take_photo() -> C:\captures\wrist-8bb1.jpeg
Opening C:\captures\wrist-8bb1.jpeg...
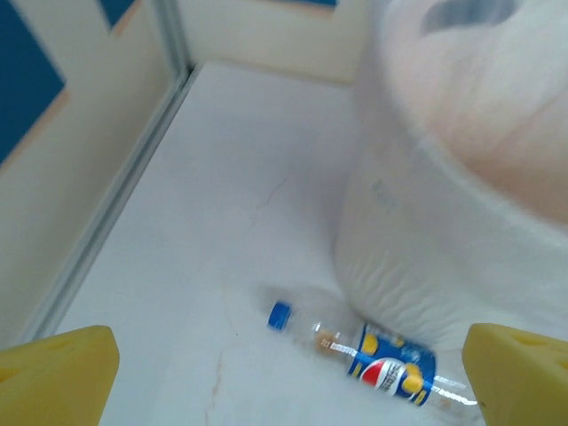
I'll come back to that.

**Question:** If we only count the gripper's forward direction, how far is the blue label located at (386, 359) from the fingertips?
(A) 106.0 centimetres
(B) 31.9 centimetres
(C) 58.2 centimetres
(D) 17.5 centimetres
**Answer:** D

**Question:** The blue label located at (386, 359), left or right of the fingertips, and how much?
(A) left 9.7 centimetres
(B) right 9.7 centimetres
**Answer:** B

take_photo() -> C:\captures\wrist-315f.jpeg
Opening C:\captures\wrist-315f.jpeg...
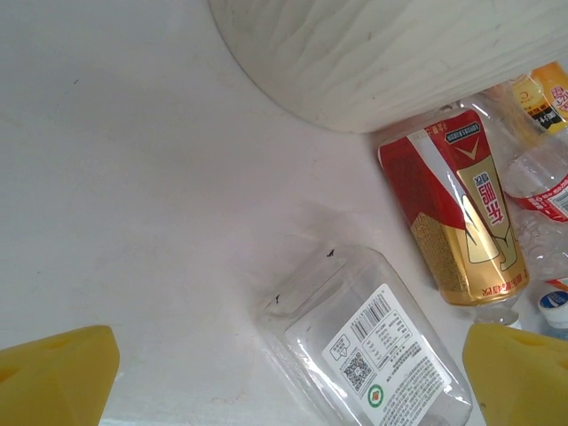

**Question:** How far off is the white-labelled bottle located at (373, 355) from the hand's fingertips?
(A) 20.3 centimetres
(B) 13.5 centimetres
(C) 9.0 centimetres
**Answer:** B

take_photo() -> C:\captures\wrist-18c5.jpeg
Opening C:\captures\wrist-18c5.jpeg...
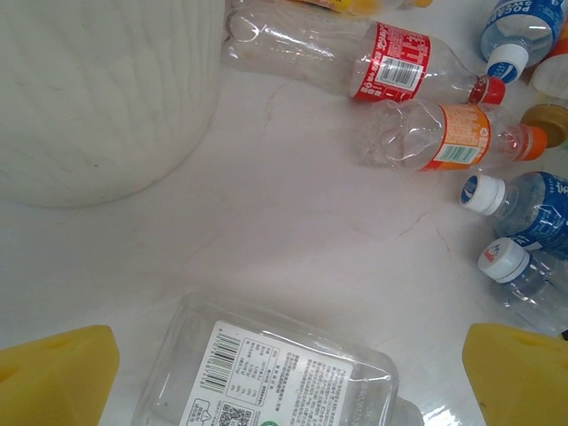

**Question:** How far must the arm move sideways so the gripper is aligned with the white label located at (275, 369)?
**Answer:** left 0.7 centimetres

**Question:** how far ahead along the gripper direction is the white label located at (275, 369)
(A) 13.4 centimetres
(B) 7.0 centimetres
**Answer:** B

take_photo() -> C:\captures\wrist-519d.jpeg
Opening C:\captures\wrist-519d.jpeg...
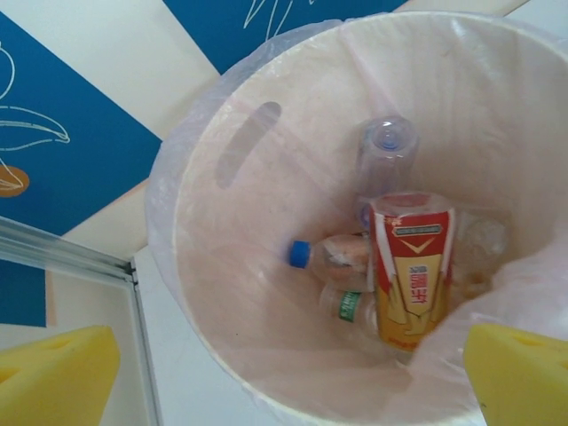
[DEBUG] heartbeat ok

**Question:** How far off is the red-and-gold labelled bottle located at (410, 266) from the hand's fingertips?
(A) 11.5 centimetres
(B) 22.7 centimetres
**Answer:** B

